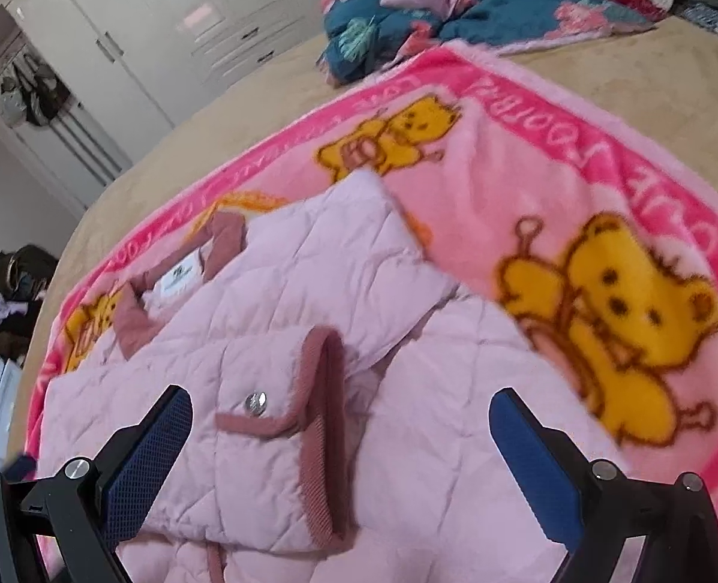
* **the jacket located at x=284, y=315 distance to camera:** 28 centimeters
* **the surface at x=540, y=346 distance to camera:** 24 centimeters
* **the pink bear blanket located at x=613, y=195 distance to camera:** 26 centimeters
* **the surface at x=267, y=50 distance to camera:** 207 centimeters
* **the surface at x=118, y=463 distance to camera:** 6 centimeters
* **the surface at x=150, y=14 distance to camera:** 157 centimeters
